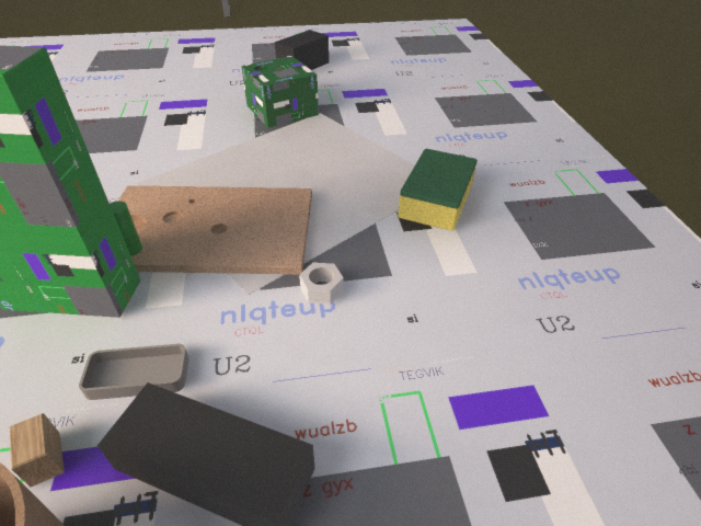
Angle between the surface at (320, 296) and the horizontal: 90 deg
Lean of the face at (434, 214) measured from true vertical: 0 deg
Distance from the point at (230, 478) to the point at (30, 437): 12.8 centimeters
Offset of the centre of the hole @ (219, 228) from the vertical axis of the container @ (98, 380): 16.1 centimeters
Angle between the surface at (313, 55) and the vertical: 0 deg
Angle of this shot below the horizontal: 43 deg
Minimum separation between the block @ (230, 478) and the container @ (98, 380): 1.1 centimeters
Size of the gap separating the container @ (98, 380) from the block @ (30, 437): 2.6 centimeters
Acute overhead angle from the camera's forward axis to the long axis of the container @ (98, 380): 83 deg
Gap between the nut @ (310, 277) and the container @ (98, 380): 10.3 centimeters
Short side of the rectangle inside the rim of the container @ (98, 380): 3.0 centimeters
